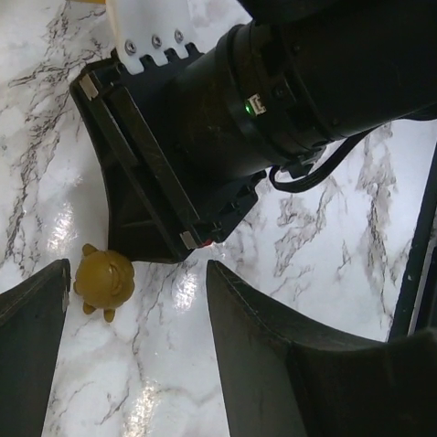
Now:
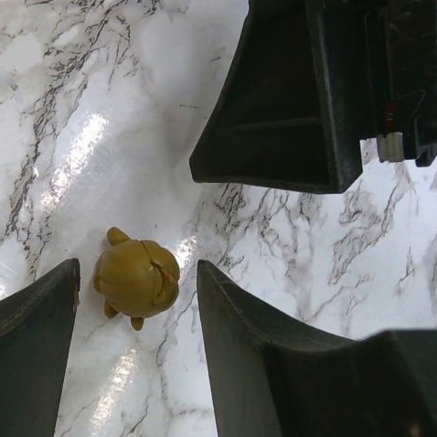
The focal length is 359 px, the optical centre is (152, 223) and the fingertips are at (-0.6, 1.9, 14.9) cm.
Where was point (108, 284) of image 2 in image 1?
[83, 285]
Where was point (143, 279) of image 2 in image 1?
[105, 277]
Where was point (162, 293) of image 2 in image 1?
[118, 286]
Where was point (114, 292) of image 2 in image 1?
[88, 290]
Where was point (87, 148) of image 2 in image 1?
[62, 187]
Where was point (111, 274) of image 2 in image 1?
[83, 278]
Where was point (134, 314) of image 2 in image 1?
[102, 306]
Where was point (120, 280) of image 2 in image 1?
[89, 280]
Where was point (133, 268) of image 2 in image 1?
[98, 271]
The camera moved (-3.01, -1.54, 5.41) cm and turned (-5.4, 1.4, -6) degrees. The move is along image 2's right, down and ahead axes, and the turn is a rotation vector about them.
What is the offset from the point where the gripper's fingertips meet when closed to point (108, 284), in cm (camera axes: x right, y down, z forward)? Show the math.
Match in image 1: (83, 285)
Lens distortion: small
Corrected for the turn = (83, 285) rotated by (5.4, -1.4, 6) degrees = (70, 243)
Shift in y = 243 - 284 = -41 px
Pixels from centre = 243 - 223 = 20 px
Depth = (focal length * move down - pixels from centre * move ahead) / shift = (359 * (-1.54) - 20 * 5.41) / (-41) = (-552.86 - 108.2) / (-41) = -661.06 / (-41) = 16.1 cm
Right of the camera = (x - centre x) * depth / focal length = (108 - 152) * 16.1 / 359 = -2.0 cm
Down from the camera = (y - centre y) * depth / focal length = (284 - 223) * 16.1 / 359 = 2.7 cm
From the fingertips = (right, down, depth) - fingertips = (-2.0, 2.7, 16.1) - (-0.6, 1.9, 14.9) = (-1.4, 0.8, 1.2) cm
Between the fingers? maybe
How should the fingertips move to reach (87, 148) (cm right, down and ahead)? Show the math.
Match in image 1: (62, 187)
Lens distortion: small
Corrected for the turn = (62, 187) rotated by (5.4, -1.4, 6) degrees = (57, 142)
Shift in x = 57 - 87 = -30 px
Pixels from centre = 57 - 152 = -95 px
Depth = (focal length * move right - pixels from centre * move ahead) / shift = (359 * (-3.01) - (-95) * 5.41) / (-30) = (-1080.59 - (-513.95)) / (-30) = -566.64 / (-30) = 18.9 cm
Right of the camera = (x - centre x) * depth / focal length = (87 - 152) * 18.9 / 359 = -3.4 cm
Down from the camera = (y - centre y) * depth / focal length = (148 - 223) * 18.9 / 359 = -3.9 cm
From the fingertips = (right, down, depth) - fingertips = (-3.4, -3.9, 18.9) - (-0.6, 1.9, 14.9) = (-2.8, -5.8, 4.0) cm
Between the fingers? no
